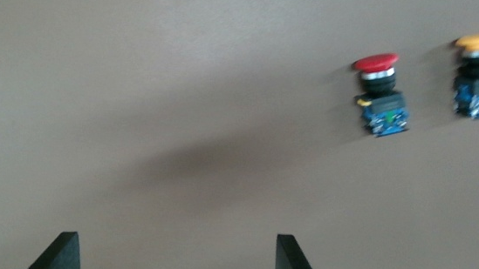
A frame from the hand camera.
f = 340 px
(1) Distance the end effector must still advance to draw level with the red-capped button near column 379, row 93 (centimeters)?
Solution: That'd be 17.5cm.
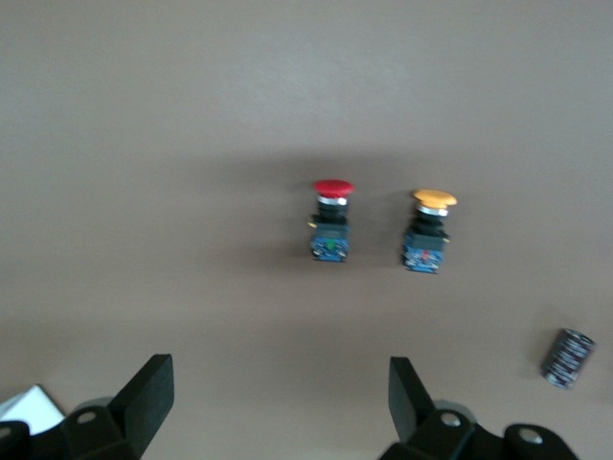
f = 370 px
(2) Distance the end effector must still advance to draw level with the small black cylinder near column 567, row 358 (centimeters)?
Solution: That'd be 23.1cm.
